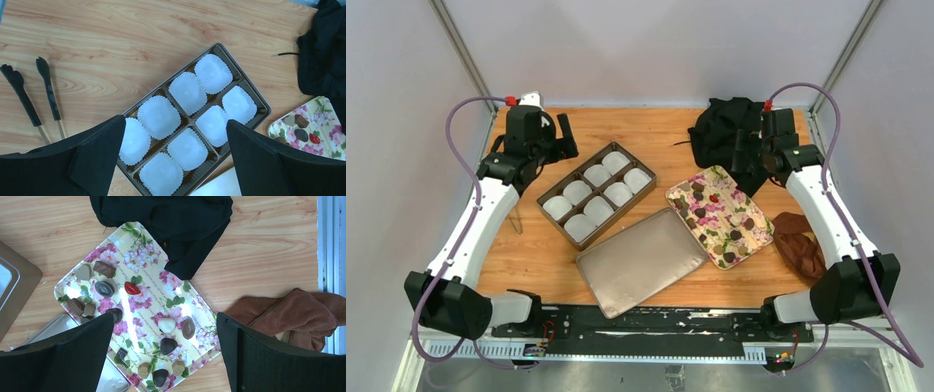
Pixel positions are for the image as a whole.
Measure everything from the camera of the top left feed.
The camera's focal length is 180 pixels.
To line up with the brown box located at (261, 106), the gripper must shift right.
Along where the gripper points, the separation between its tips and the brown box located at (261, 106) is 17 cm.
